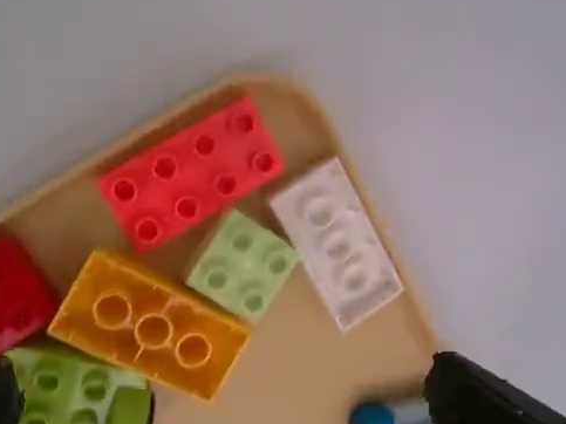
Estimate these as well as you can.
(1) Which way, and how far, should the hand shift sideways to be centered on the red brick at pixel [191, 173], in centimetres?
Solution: left by 1.2 cm
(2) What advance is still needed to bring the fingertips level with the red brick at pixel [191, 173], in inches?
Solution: ~3.4 in
